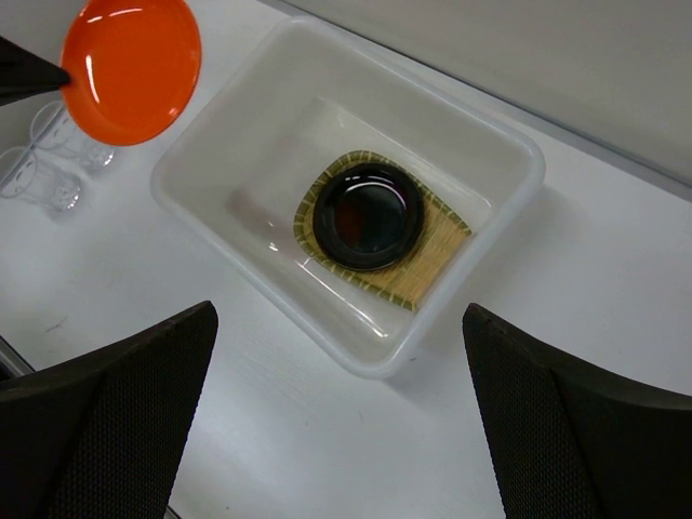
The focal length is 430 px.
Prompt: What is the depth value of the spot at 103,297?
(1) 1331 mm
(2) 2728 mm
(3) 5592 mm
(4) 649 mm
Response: 4

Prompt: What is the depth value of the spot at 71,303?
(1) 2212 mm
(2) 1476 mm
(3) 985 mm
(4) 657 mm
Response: 4

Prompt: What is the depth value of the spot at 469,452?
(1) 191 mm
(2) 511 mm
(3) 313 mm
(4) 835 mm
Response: 2

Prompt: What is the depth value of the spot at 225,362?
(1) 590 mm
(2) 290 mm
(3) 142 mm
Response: 1

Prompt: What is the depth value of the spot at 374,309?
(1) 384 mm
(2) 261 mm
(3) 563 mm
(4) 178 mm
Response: 3

